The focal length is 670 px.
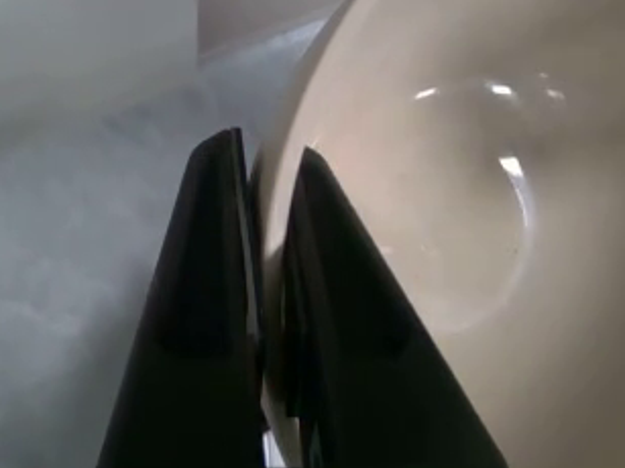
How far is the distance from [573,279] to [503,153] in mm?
36

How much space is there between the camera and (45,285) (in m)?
0.662

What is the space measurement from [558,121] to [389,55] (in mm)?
52

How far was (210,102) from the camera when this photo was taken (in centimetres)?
70.3

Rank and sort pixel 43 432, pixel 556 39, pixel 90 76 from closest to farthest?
pixel 556 39, pixel 90 76, pixel 43 432

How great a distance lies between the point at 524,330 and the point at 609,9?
7.7cm

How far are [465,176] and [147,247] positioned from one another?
55.9cm

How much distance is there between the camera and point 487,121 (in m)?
0.170

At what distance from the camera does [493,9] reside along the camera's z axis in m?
0.148

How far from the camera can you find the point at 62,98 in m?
0.492

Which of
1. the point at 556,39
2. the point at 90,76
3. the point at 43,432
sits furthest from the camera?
the point at 43,432

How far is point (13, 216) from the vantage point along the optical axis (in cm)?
65.9

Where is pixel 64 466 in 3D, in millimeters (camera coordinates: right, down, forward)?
(-253, 238, 659)

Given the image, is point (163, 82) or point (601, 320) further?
point (163, 82)

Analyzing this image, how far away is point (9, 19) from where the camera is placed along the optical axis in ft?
1.088

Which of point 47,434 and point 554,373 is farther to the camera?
point 47,434

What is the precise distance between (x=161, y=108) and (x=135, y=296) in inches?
7.94

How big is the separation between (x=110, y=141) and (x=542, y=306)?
1.916 ft

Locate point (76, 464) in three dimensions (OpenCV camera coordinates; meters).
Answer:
(-0.243, 0.237, 0.665)

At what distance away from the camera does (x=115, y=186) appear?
26.78 inches

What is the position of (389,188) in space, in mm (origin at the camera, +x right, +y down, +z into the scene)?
(17, -11, 161)

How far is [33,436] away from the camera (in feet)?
2.145

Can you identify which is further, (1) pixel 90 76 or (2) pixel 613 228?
(1) pixel 90 76
